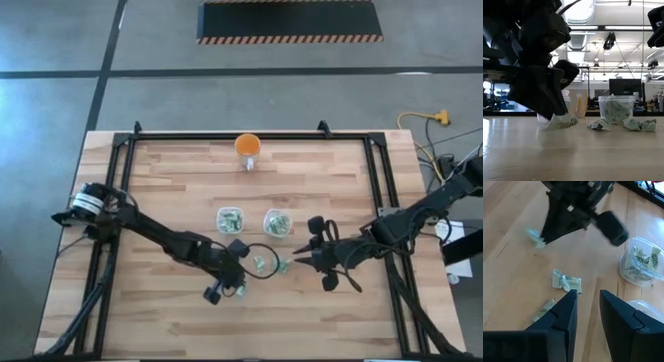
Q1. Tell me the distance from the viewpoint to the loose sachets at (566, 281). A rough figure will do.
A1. 27 cm

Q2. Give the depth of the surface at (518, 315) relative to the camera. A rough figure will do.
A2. 22 cm

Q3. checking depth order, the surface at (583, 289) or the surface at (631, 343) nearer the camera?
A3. the surface at (631, 343)

